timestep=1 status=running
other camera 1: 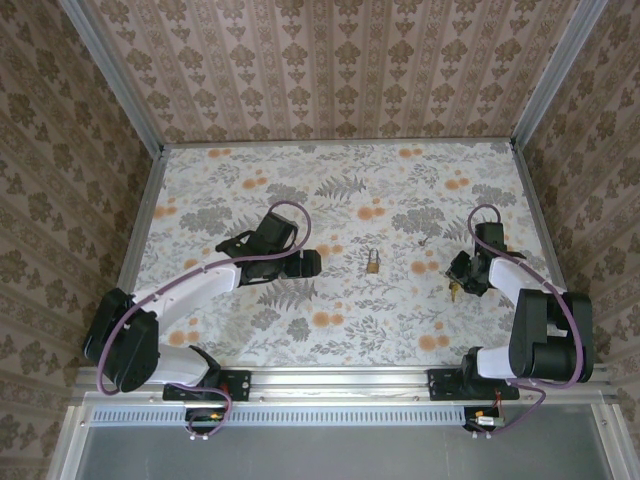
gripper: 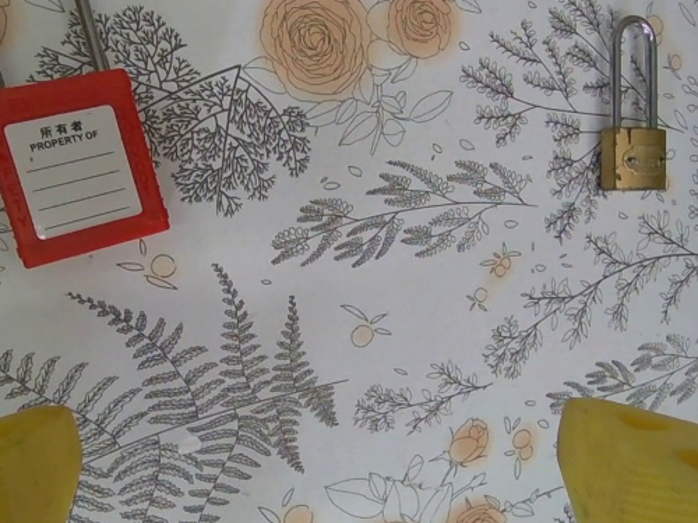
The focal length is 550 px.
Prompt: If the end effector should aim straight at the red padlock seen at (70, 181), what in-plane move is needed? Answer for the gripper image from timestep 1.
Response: left: 6 centimeters and up: 2 centimeters

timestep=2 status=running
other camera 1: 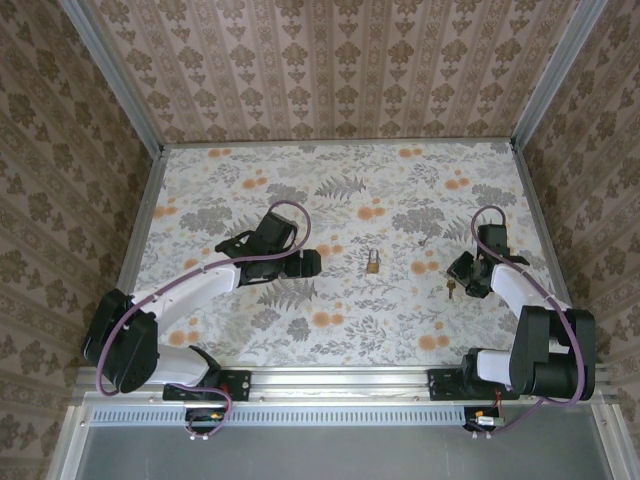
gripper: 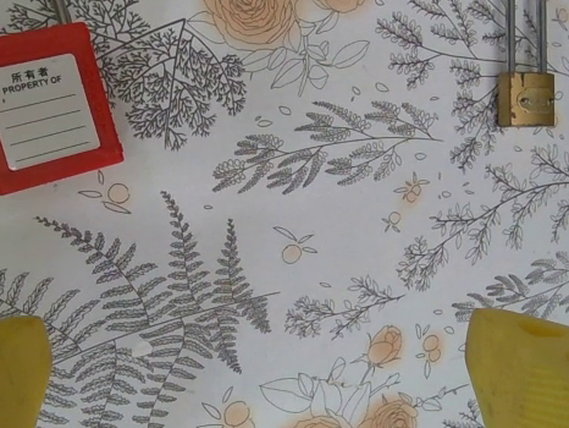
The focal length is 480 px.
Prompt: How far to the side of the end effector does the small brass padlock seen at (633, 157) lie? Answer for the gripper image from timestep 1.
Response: right: 13 centimeters

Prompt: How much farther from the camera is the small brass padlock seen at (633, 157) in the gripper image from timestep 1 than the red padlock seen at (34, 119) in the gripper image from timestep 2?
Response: 8 centimeters

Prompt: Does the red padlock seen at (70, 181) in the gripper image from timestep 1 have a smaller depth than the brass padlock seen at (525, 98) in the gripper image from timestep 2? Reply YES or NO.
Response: YES

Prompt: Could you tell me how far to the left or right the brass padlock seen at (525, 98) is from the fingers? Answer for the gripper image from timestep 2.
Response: right: 13 centimeters

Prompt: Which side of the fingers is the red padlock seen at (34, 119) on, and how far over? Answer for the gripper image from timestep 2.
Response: left: 6 centimeters

